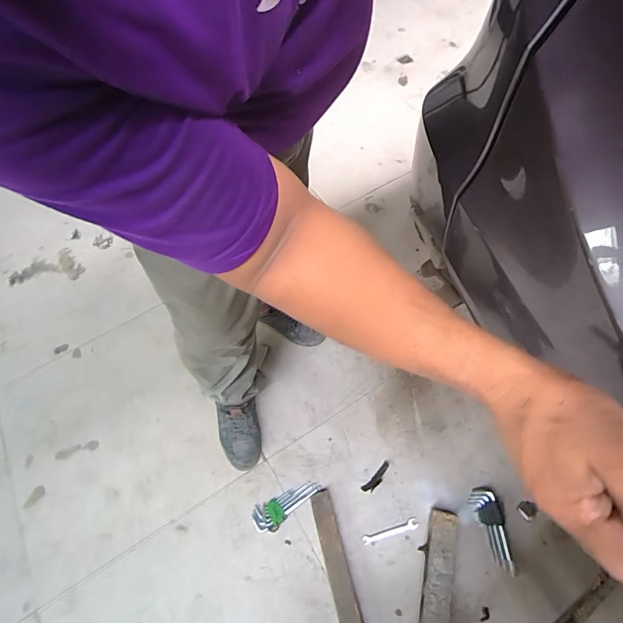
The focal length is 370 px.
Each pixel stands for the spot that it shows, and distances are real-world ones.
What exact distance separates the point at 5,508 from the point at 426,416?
40.56 inches

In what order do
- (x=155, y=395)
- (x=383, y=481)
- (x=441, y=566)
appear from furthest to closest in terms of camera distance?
(x=155, y=395) → (x=383, y=481) → (x=441, y=566)

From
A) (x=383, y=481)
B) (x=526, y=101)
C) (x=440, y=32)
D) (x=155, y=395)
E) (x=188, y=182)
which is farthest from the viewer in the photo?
(x=440, y=32)

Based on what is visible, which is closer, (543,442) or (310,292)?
(543,442)

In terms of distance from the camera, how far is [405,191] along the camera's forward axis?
139.2 cm

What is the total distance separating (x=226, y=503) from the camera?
89.7 centimetres

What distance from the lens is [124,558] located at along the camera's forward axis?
2.715 ft

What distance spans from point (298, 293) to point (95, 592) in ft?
2.97

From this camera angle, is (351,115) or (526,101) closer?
(526,101)

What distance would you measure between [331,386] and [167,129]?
2.903ft

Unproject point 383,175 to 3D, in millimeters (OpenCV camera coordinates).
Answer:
(274, -514, 1407)

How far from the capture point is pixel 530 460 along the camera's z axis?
0.758 ft

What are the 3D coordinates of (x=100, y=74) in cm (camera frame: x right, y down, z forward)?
(-8.5, -9.6, 15.0)

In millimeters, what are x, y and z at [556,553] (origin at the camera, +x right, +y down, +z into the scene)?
(529, 522, 799)

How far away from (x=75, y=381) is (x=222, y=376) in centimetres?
52.7

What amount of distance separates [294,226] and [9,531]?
1.04m

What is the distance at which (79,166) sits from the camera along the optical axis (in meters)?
0.18

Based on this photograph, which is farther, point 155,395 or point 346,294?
point 155,395

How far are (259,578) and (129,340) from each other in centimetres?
71.2

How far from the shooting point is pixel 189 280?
54.0cm

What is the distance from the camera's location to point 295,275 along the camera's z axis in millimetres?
285

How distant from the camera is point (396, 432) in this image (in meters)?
0.95

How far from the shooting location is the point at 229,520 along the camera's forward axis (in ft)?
2.88
